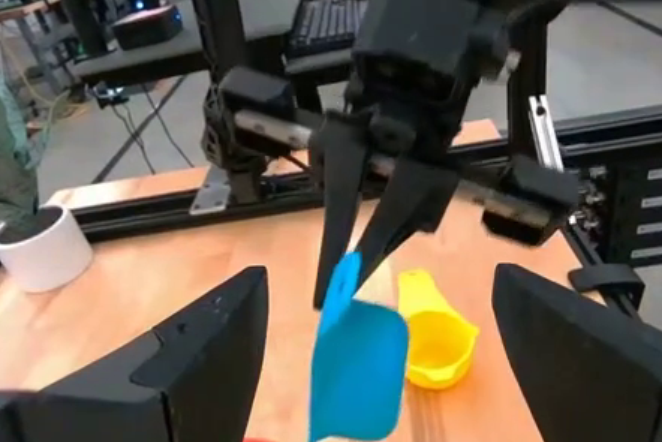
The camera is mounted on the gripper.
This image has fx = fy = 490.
Q1. Would shoving the glossy yellow cup at [444, 334] leftward bring it closer to the middle of the picture?
A1. Yes

Q2. Would you disagree or agree with calling it a mistake to say the glossy yellow cup at [444, 334] is right of the gripper from the camera's view?
A2. Disagree

Q3. If the light blue cup at [360, 354] and the glossy yellow cup at [444, 334] were slid sideways until both sat on one line of sight from the camera, which would be hidden behind the other, the light blue cup at [360, 354] or the glossy yellow cup at [444, 334]?
A3. The glossy yellow cup

Q4. Suppose a radar at the camera lens pinged once. Would the echo off the light blue cup at [360, 354] arrive before the echo off the glossy yellow cup at [444, 334]?
A4. Yes

